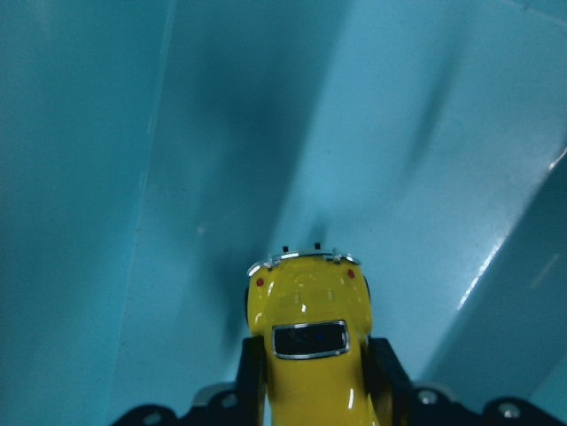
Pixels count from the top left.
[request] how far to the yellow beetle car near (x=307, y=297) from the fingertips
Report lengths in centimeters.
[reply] ~3.8 cm
